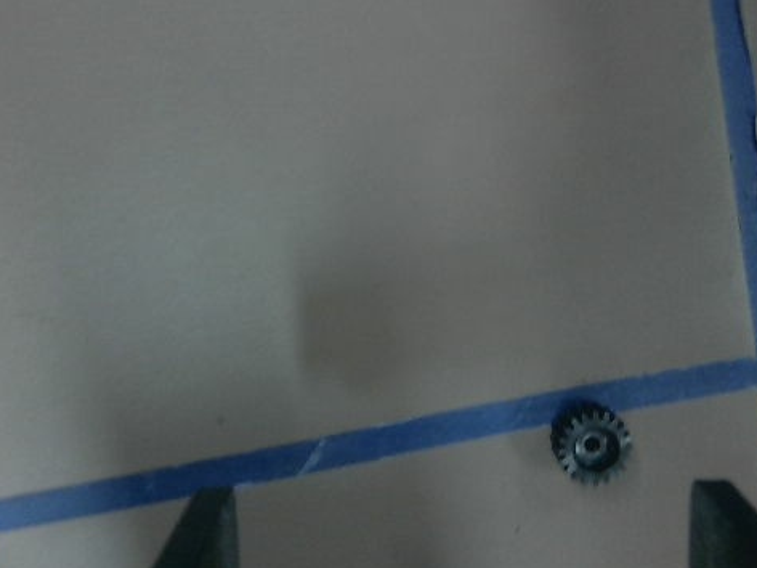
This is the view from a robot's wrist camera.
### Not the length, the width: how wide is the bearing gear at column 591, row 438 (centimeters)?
Roughly 2.5 cm

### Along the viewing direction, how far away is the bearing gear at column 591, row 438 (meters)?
Roughly 0.218 m

